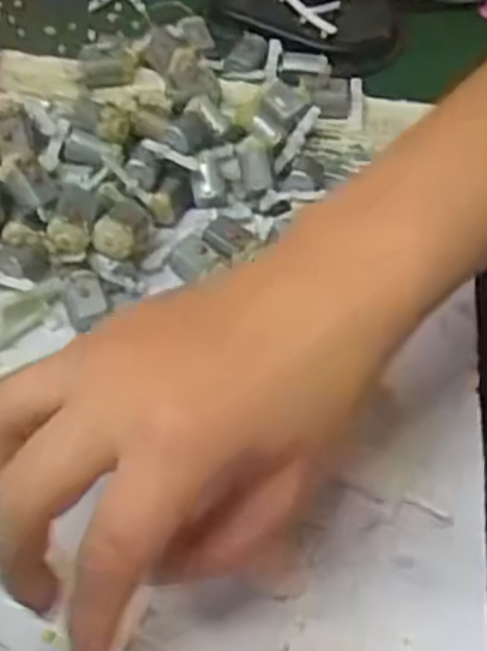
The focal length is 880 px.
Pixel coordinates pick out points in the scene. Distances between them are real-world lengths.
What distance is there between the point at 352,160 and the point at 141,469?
0.899 ft

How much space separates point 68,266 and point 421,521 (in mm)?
189

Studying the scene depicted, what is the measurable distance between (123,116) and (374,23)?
0.200 m

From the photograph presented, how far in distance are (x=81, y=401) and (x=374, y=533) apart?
14.6cm

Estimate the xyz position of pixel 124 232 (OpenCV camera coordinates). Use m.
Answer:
(-0.052, -0.041, 0.384)

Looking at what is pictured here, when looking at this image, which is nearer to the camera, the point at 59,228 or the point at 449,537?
the point at 449,537

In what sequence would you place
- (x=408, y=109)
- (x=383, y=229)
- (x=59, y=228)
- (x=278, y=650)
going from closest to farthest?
(x=383, y=229), (x=278, y=650), (x=59, y=228), (x=408, y=109)

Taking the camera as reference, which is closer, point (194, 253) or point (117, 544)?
point (117, 544)

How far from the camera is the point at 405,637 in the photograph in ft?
1.048

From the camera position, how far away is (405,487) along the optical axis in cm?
35.7

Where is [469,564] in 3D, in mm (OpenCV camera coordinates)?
(87, 92, 339)

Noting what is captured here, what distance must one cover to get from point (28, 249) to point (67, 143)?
0.065 meters

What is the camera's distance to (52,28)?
519 mm

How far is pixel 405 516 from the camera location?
34.8cm

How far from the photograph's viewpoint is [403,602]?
0.328 meters

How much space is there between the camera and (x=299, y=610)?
12.63 inches

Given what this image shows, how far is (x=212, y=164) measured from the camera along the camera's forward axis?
42.8 cm

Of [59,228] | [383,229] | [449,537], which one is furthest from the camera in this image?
[59,228]

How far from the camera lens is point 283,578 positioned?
328 mm

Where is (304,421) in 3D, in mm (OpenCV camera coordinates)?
(17, 27, 250)

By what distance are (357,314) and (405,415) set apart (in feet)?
0.424

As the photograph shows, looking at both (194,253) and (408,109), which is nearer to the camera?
(194,253)

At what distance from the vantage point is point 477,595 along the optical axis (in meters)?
0.332
